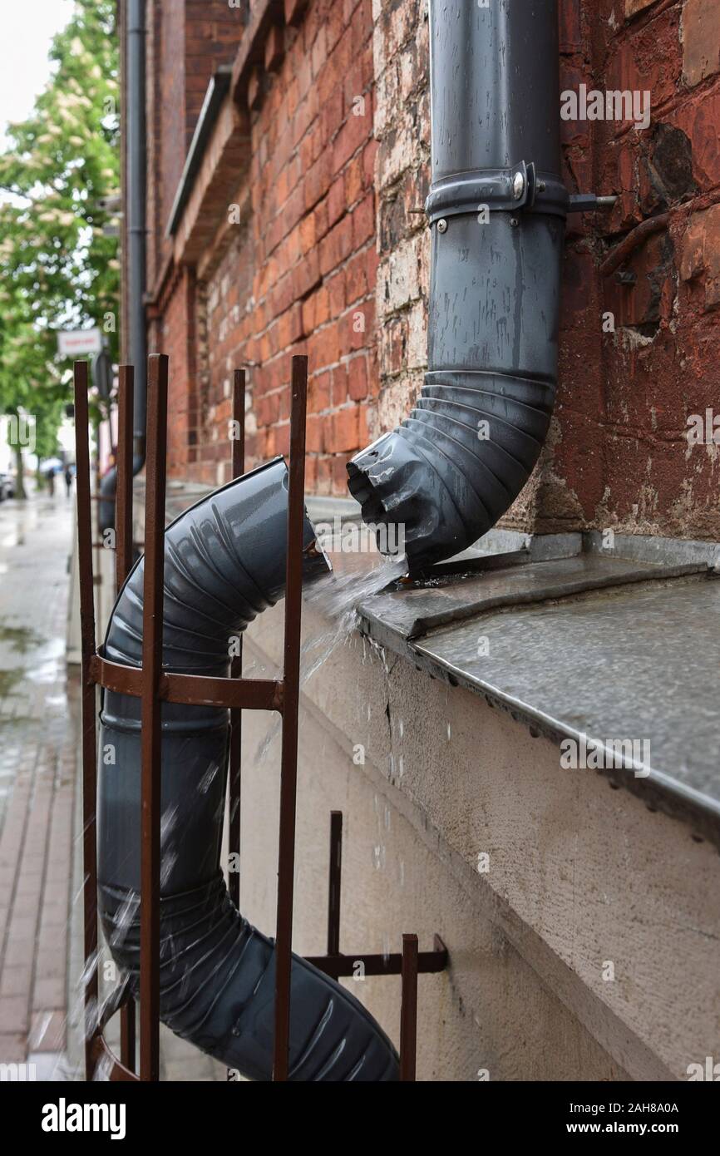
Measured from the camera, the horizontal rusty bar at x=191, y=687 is 149 cm away.
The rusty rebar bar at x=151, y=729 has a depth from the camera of 148 cm.
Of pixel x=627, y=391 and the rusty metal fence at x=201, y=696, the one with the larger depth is pixel x=627, y=391.
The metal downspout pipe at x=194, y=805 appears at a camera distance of 167 cm.
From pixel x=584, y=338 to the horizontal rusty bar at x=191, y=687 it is 58 cm.
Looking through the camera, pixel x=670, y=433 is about 166 cm away.
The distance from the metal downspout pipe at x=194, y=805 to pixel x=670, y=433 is 59 cm.
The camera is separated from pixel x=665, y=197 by 165 cm.
